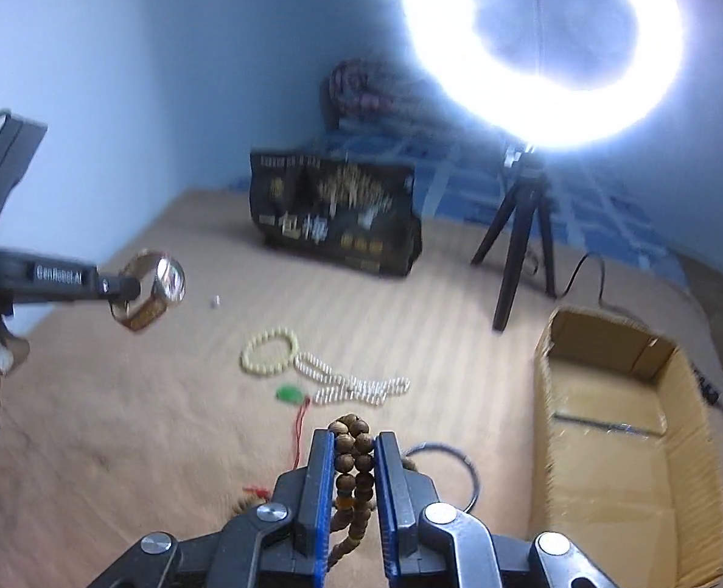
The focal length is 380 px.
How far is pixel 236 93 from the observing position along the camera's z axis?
746 mm

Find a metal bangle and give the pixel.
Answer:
[451,467]

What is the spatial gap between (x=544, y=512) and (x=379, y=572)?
11.8cm

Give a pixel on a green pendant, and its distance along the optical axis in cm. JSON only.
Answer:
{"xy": [290, 393], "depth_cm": 32.9}

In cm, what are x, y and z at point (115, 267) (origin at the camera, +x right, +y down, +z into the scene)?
(-39.5, -5.5, 51.2)

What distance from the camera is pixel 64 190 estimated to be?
16.67 inches

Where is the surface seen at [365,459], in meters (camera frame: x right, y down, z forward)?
(0.002, 0.052, 0.111)

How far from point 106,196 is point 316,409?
511 mm

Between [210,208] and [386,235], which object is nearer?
[386,235]

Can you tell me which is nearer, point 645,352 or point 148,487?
point 148,487

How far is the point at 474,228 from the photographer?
59.1cm

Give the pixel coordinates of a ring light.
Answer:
(546, 29)

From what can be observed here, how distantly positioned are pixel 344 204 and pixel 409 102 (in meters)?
0.78

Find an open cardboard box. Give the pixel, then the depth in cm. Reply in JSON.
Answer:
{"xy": [624, 437], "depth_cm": 27.2}

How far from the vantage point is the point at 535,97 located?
298mm

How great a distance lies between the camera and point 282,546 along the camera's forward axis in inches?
2.54

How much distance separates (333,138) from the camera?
111.0 cm

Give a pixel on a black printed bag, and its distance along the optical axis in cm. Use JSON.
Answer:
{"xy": [332, 217], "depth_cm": 46.9}

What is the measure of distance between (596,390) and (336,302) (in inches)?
12.00

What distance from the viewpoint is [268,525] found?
6.7 centimetres

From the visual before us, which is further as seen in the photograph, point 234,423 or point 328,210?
point 328,210

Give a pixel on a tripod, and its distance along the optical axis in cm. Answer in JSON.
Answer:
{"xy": [516, 247], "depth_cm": 38.2}

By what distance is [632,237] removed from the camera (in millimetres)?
655
